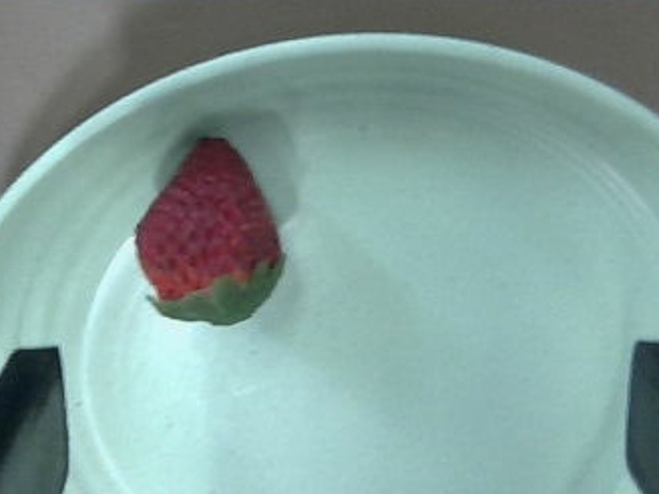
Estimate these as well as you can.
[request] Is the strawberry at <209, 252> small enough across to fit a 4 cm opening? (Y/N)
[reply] Y
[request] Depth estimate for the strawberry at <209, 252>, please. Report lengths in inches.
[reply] 7.5 in
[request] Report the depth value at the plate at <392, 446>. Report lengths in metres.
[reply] 0.239 m
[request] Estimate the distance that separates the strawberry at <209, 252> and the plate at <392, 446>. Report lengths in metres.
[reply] 0.085 m
